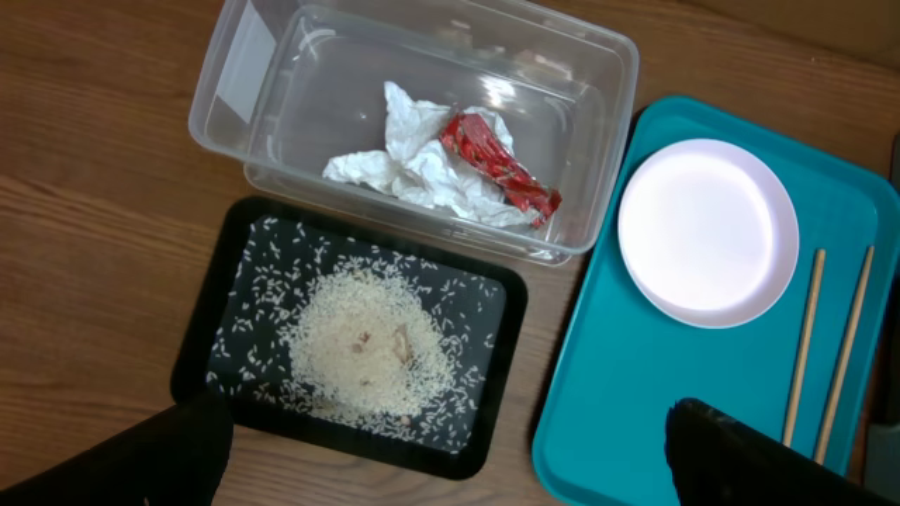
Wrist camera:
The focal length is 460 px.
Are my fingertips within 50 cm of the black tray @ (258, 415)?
Yes.

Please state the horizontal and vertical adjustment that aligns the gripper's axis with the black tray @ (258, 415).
Left: 17.3 cm and down: 23.6 cm.

